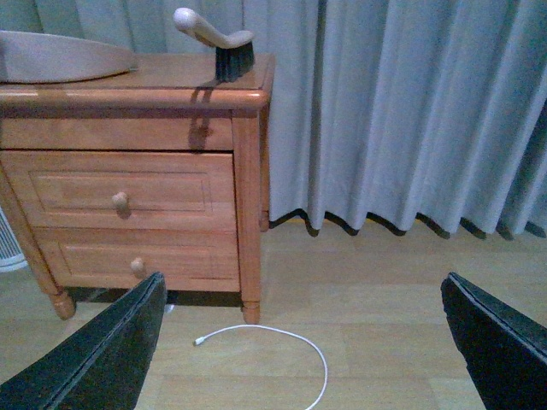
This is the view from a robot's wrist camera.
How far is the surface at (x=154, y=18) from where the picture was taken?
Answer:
Its depth is about 73.2 cm.
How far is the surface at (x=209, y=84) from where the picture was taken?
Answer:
Its depth is about 47.6 cm.
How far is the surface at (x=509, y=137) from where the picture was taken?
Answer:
Its depth is about 81.3 cm.
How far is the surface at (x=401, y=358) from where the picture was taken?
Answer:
Its depth is about 69.7 cm.
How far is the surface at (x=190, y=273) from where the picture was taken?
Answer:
Its depth is about 61.5 cm.
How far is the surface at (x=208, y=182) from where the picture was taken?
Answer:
Its depth is about 52.8 cm.
